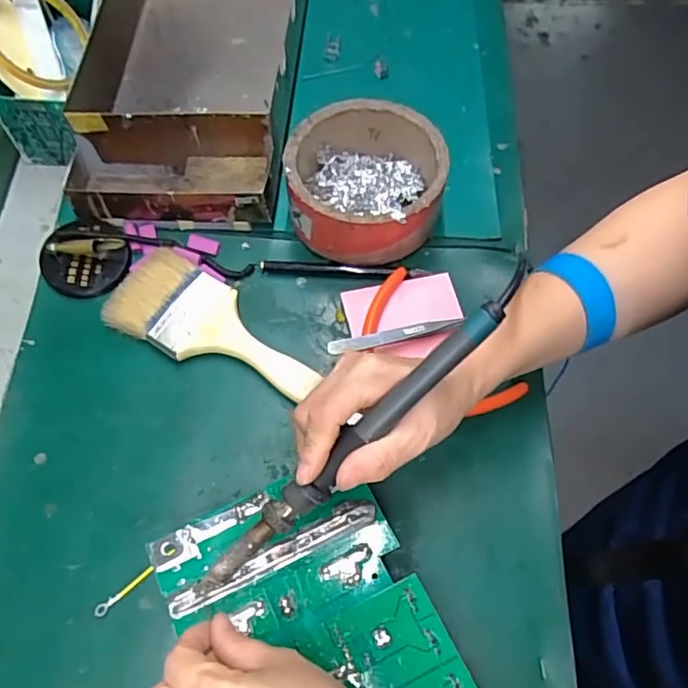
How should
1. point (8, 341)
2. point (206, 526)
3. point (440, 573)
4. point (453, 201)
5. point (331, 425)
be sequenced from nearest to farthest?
point (331, 425) < point (206, 526) < point (440, 573) < point (8, 341) < point (453, 201)

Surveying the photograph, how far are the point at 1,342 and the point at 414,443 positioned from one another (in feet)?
1.090

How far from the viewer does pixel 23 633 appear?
1.071 feet

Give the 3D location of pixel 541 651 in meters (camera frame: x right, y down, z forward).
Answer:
(0.120, 0.188, 0.327)

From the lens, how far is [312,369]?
412 millimetres

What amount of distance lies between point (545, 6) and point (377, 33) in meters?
1.597

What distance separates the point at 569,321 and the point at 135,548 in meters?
0.305

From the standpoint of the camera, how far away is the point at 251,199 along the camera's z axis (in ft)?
1.439

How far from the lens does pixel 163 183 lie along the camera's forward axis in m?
0.481

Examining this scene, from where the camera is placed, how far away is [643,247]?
1.097 ft

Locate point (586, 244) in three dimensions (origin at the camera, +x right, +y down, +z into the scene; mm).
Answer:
(143, -57, 347)

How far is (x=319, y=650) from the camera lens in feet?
0.918

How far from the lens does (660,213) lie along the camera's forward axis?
1.112 feet

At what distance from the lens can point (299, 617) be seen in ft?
0.945

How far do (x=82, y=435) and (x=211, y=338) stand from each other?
115 mm

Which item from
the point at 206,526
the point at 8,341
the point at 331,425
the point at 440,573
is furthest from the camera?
the point at 8,341

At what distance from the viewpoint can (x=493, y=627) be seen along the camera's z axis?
0.336m

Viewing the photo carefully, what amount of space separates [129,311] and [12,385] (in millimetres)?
100

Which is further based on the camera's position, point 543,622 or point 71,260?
point 71,260

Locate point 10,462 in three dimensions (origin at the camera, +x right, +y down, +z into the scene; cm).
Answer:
(-23.4, 8.4, 37.8)

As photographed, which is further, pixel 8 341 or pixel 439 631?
pixel 8 341

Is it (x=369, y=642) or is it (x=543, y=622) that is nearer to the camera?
(x=369, y=642)

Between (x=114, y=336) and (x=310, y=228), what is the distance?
170 mm
